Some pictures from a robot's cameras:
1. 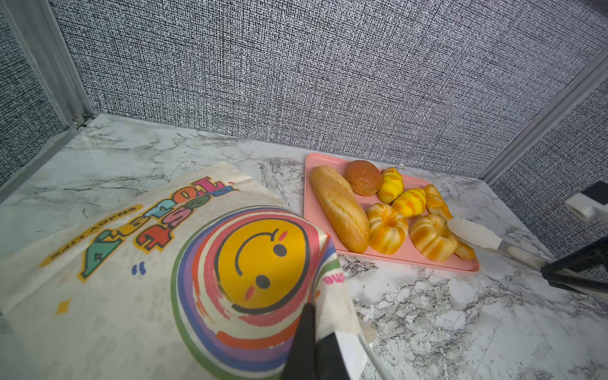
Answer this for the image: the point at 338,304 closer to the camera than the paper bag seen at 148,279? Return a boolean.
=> true
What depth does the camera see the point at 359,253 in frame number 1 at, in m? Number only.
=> 0.383
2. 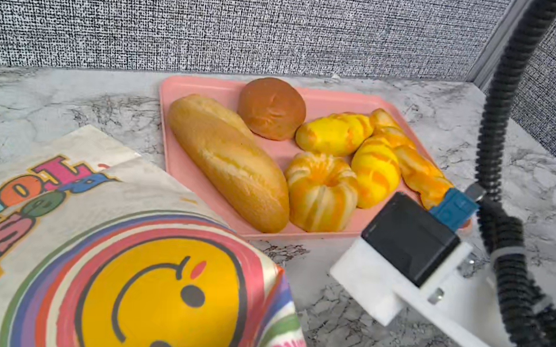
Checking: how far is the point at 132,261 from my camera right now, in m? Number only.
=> 0.122
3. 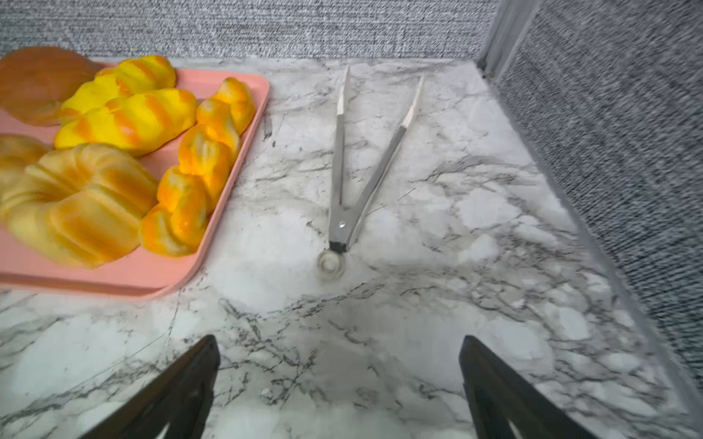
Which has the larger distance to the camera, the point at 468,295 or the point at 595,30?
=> point at 595,30
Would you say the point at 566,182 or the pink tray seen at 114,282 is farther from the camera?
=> point at 566,182
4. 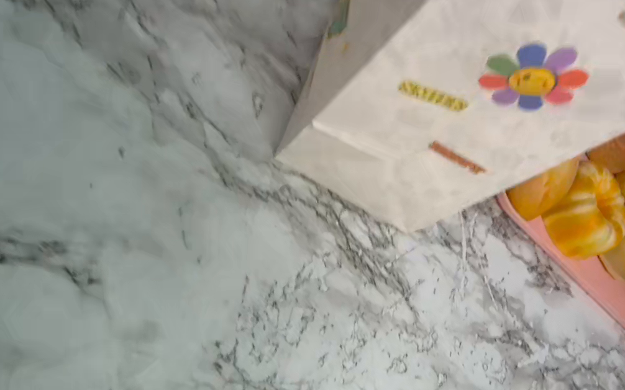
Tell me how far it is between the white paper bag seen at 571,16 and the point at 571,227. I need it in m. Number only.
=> 0.284
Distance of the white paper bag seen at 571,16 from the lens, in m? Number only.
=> 0.131
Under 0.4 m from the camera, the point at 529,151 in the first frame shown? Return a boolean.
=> false
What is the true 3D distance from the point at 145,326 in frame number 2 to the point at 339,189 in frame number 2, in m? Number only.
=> 0.329
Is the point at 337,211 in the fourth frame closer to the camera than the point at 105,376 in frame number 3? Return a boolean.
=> false
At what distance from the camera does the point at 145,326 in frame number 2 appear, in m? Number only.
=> 0.108
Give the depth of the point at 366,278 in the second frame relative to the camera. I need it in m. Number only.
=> 0.150
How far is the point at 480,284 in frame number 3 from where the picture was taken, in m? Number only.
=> 0.190
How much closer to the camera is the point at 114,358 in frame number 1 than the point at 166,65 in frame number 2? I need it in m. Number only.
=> 0.495
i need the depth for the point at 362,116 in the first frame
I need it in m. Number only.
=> 0.577
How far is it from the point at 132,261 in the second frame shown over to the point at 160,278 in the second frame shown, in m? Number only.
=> 0.013
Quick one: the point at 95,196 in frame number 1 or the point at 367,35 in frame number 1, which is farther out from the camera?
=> point at 367,35 in frame number 1
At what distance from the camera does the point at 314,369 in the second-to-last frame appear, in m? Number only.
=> 0.157
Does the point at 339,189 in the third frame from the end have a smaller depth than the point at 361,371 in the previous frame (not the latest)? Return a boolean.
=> false
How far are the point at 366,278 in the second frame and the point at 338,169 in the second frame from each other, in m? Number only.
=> 0.297
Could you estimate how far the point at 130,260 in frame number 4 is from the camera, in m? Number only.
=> 0.224
